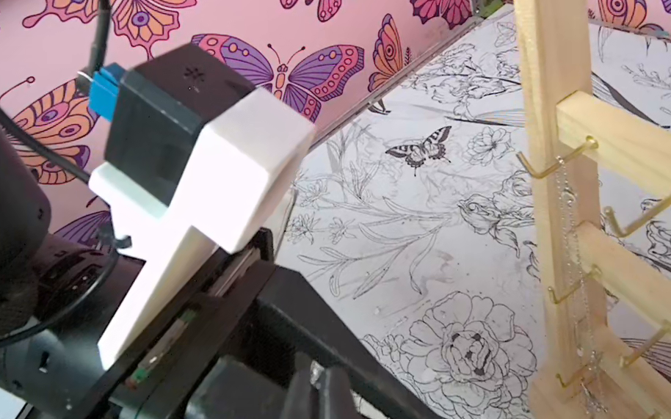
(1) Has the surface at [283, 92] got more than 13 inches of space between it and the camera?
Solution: Yes.
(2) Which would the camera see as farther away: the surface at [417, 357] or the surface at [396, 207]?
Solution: The surface at [396, 207].
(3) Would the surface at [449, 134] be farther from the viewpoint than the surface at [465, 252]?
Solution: Yes.
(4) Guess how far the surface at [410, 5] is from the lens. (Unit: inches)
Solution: 32 inches.
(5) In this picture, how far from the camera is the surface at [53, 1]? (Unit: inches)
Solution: 22 inches.
